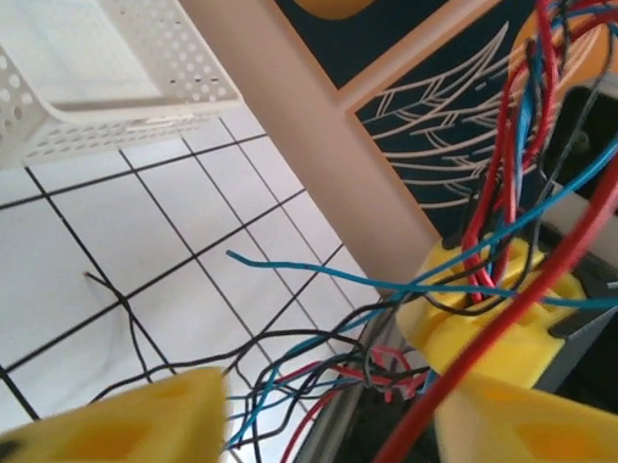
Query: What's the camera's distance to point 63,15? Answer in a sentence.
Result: Point 63,15 is at a depth of 19.5 inches.
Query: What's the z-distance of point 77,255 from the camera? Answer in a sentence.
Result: In camera coordinates, point 77,255 has a depth of 14.6 inches.
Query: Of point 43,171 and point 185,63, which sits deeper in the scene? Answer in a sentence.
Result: Between point 185,63 and point 43,171, the one that lies farther from the camera is point 185,63.
